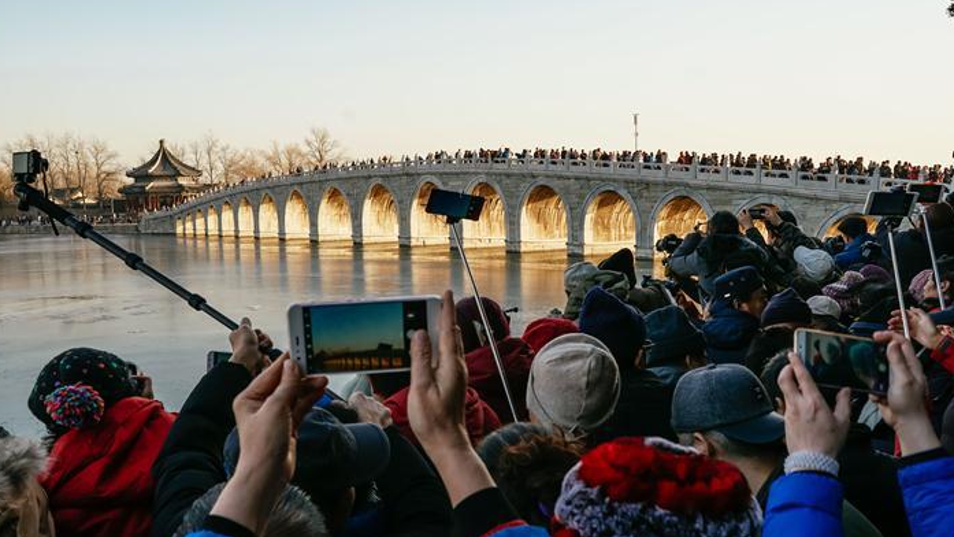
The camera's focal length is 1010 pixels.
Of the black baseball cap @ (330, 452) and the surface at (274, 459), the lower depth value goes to the surface at (274, 459).
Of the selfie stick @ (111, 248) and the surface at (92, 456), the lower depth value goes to the surface at (92, 456).
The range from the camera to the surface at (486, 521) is 1.12 meters.
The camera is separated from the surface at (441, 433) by 1.19 meters.
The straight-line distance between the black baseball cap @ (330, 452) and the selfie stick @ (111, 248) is 1.48 meters.
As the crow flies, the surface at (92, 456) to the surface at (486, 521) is 1.08 meters.
